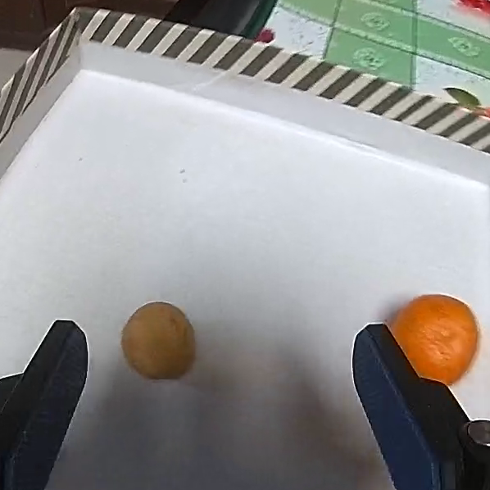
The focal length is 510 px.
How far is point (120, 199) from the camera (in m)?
0.203
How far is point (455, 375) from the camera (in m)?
0.148
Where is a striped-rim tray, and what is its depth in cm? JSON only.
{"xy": [291, 69], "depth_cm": 22.0}
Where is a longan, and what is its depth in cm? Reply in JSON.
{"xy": [157, 339], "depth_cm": 14.9}
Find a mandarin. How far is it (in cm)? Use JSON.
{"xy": [439, 335], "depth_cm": 14.9}
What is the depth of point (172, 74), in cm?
23.7
